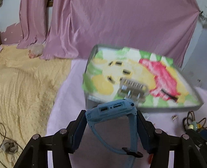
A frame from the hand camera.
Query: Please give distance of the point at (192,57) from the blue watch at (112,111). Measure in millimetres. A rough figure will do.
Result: 1573
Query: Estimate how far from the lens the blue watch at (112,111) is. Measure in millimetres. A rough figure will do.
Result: 92
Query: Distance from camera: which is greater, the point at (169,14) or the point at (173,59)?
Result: point at (173,59)
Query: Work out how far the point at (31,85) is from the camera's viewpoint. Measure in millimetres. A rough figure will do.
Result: 517
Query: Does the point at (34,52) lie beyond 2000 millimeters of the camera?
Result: no
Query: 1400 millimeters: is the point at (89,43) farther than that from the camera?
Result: no
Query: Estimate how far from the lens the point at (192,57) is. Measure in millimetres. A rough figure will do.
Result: 953
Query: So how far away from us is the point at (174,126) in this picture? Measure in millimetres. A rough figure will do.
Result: 163
